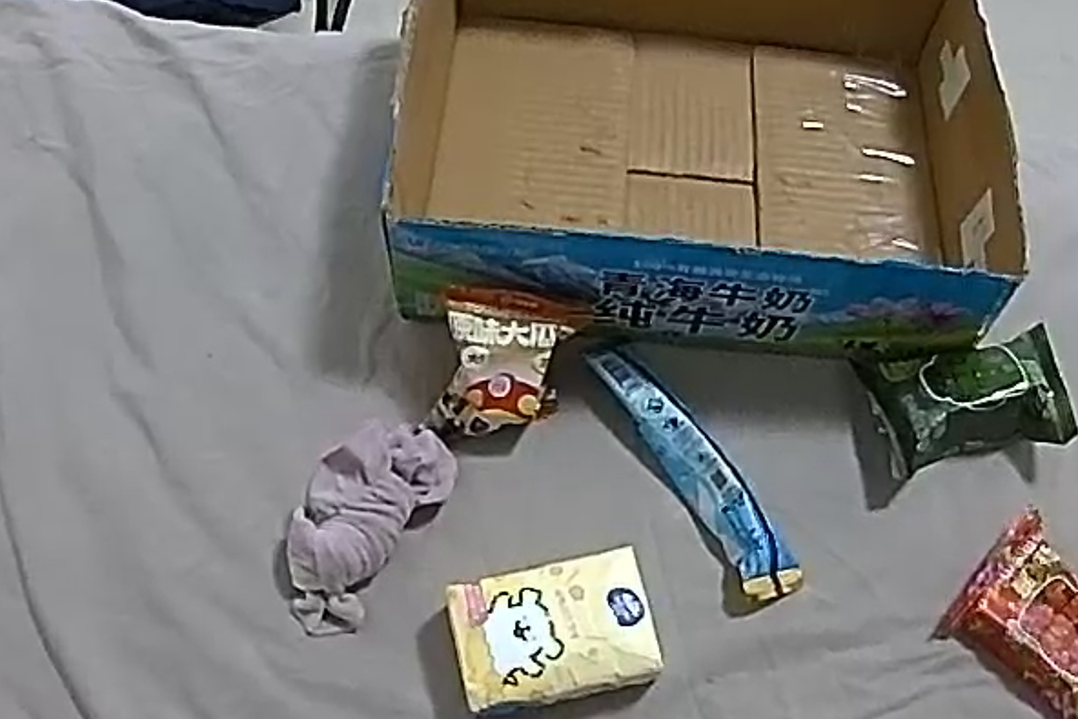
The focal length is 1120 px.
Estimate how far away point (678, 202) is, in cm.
64.3
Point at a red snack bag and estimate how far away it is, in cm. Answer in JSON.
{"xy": [1053, 623], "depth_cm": 52.7}
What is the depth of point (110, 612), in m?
0.531
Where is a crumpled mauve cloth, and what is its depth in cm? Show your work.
Position in the image: (365, 521)
Edge pixels: (291, 610), (422, 424)
Apparent size = √((422 - 291)² + (610 - 424)²) = 228 px
True size ≈ 11.6 cm
Depth = focal length × true size / apparent size = 1120 × 11.6 / 228 = 57.0 cm
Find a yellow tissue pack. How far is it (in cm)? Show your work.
Position in the image: (550, 630)
Edge pixels: (454, 654), (652, 613)
Apparent size = √((652 - 454)² + (654 - 613)²) = 202 px
True size ≈ 9.4 cm
Depth = focal length × true size / apparent size = 1120 × 9.4 / 202 = 52.1 cm
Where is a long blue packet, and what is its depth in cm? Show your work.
Position in the image: (692, 475)
Edge pixels: (614, 348), (784, 594)
Apparent size = √((784 - 614)² + (594 - 348)²) = 299 px
True size ≈ 15.6 cm
Depth = focal length × true size / apparent size = 1120 × 15.6 / 299 = 58.4 cm
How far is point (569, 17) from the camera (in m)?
0.690
